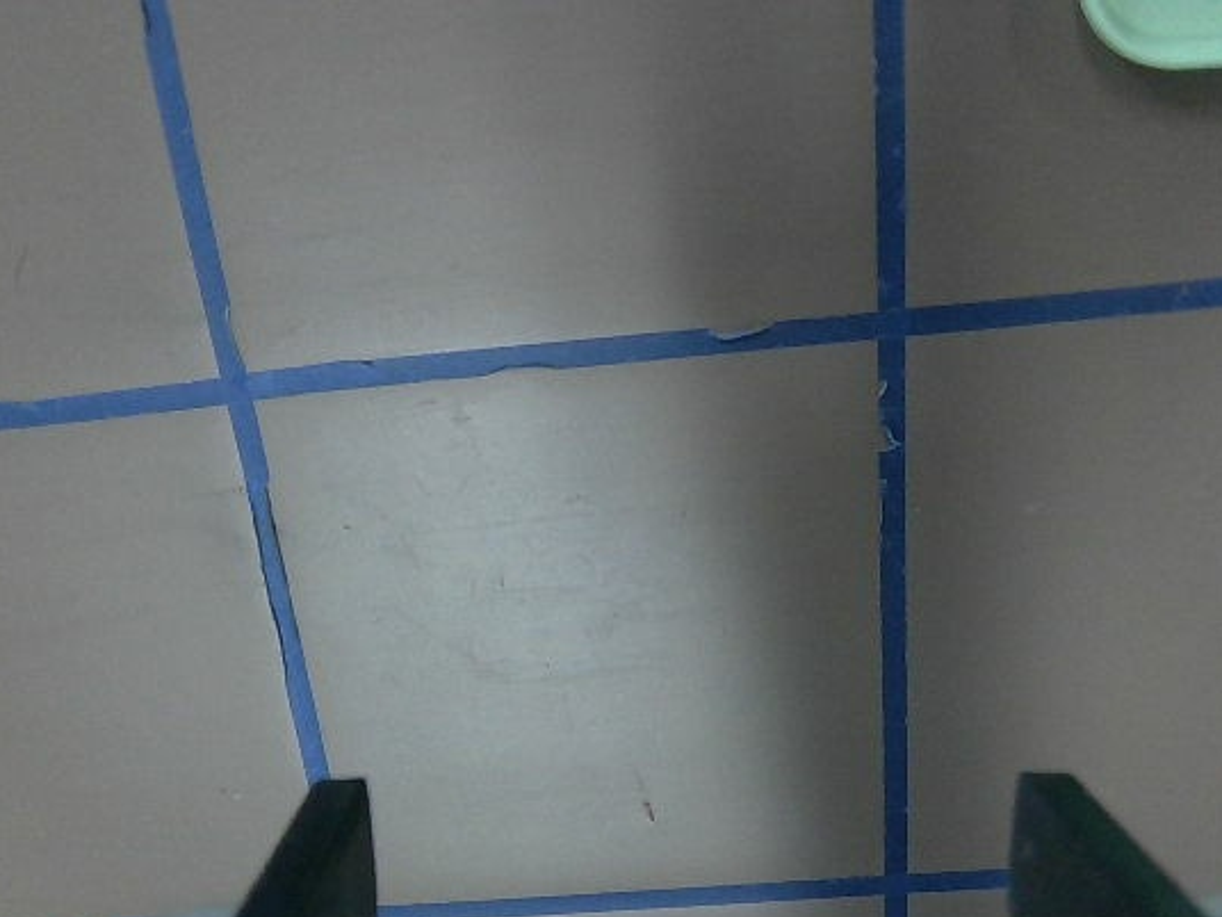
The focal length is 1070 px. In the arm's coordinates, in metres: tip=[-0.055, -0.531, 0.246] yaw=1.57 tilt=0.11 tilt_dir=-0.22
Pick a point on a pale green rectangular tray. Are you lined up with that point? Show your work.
Pale green rectangular tray: at (1170, 44)
Spot straight below the gripper: (674, 442)
Error right in the picture ~ 0.159 m
Error up in the picture ~ 0.130 m
Picture right, in the arm's axes = (cos(yaw), sin(yaw)) = (cos(1.57), sin(1.57)) = (0.001, 1.000)
Picture up, in the arm's axes = (-sin(yaw), cos(yaw)) = (-1.000, 0.001)
Move = error right * picture right + error up * picture up = 0.159 * (0.001, 1.000) + 0.130 * (-1.000, 0.001) = (-0.130, 0.159) m
Goal = tip + move = (-0.055, -0.531) + (-0.130, 0.159) = (-0.185, -0.372) m
Distance to move = sqrt((-0.130)**2 + 0.159**2) = 0.205 m
Lined up (within 0.02 m)? 0.205 >= 0.02, so no
